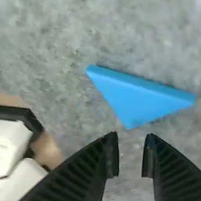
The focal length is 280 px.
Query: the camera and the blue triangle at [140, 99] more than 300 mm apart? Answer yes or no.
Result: No.
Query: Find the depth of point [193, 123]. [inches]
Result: 5.1
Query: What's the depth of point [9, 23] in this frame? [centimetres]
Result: 13.1
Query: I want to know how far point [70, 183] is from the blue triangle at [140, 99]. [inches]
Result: 1.9
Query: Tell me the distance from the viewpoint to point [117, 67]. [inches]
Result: 5.0
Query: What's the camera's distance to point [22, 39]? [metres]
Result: 0.134
